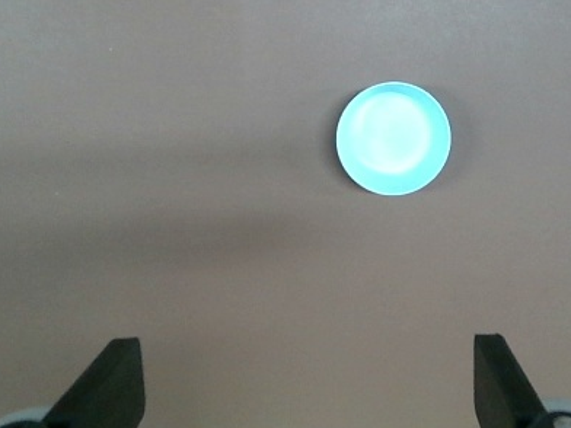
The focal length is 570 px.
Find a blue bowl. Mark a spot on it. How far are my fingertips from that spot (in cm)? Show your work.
Where the fingertips would meet: pixel (308, 345), depth ≈ 16.4 cm
Blue bowl: pixel (395, 139), depth ≈ 62.3 cm
Ahead = object depth − fingertip depth = 62.3 − 16.4 = 45.9 cm
Right of the fingertips ≈ 6.5 cm
Down from the fingertips ≈ -6.1 cm
Total distance = √(ahead² + right² + down²) = √(45.9² + 6.5² + (-6.1)²) = 46.8 cm
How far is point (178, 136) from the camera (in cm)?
62.6
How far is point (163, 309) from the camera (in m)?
0.655
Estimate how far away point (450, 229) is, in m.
0.647
